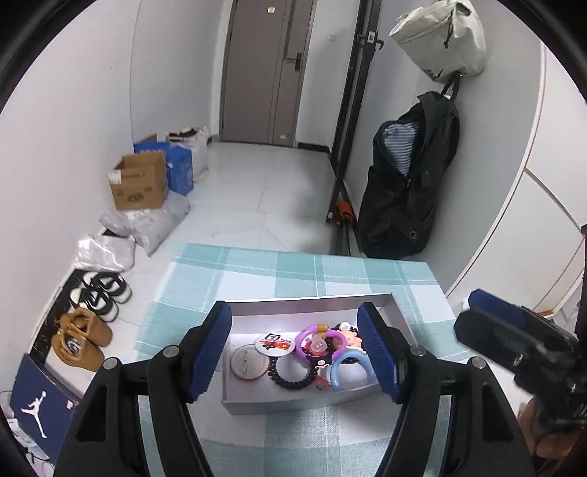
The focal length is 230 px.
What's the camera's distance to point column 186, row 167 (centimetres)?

approx. 118.2cm

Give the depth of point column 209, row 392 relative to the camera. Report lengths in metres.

approx. 0.182m

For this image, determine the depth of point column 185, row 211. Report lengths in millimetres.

approx. 1091mm

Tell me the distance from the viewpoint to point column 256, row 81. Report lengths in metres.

approx. 1.846m

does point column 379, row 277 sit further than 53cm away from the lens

no

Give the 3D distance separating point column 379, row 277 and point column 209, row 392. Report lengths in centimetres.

approx. 29.4cm

